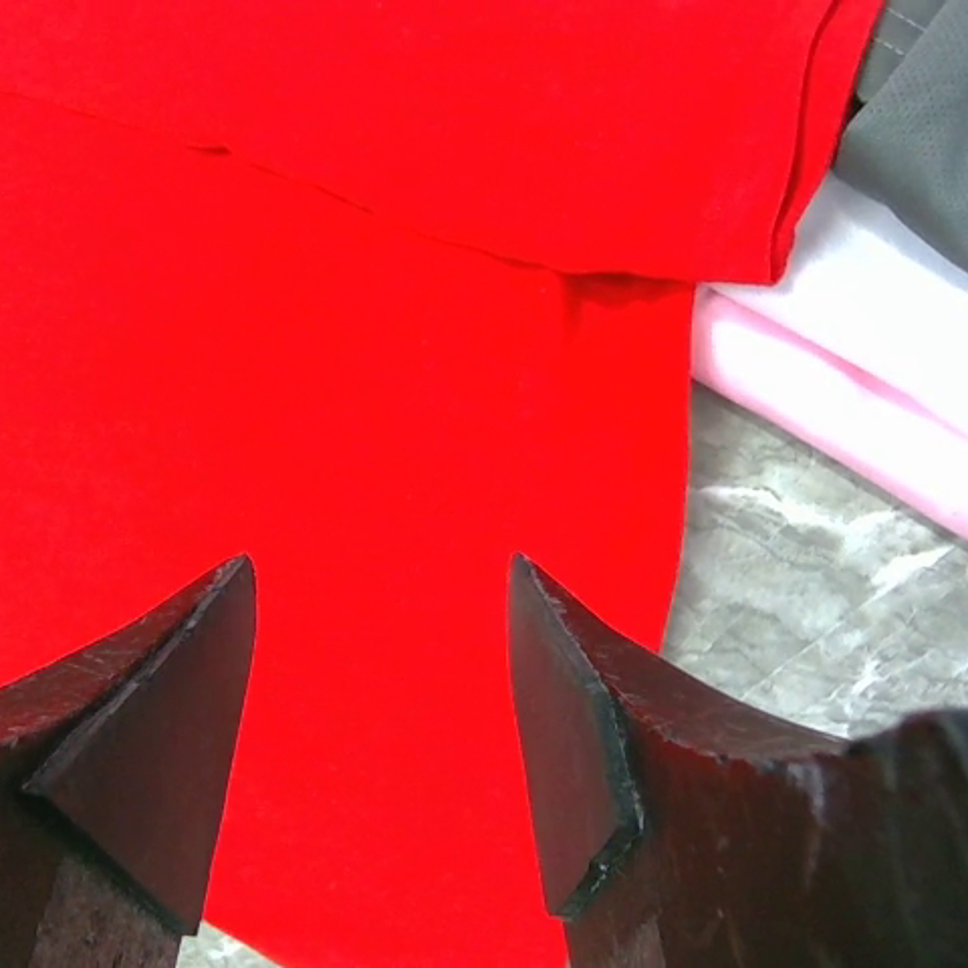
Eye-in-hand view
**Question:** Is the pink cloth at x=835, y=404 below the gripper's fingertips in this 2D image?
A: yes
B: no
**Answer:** B

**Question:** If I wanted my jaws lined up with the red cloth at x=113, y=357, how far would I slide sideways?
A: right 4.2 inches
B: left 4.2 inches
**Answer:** B

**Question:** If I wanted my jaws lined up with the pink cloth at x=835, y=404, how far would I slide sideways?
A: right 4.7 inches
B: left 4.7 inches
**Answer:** A

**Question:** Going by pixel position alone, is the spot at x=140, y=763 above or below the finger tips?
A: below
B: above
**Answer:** A

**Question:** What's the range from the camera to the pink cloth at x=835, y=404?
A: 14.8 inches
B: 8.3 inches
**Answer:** B

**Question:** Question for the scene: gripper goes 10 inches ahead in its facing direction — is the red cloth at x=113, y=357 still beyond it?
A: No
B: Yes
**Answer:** A

